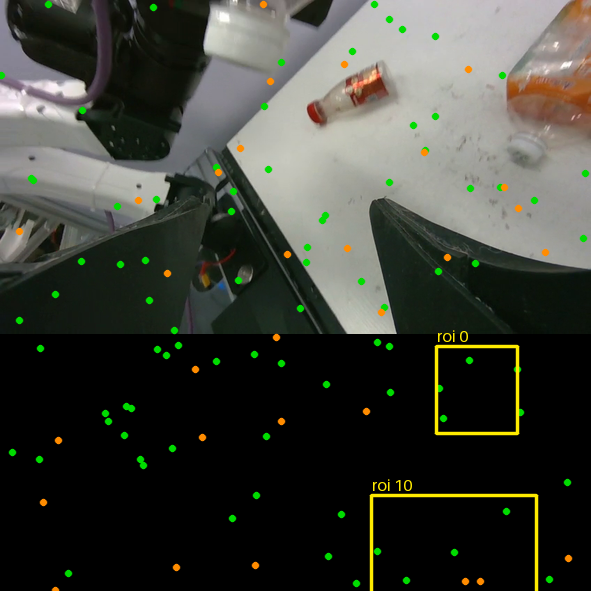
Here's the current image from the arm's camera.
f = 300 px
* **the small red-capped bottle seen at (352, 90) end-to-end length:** 14.4 centimetres
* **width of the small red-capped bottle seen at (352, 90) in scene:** 4.8 centimetres
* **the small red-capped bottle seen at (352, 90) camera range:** 47.8 centimetres
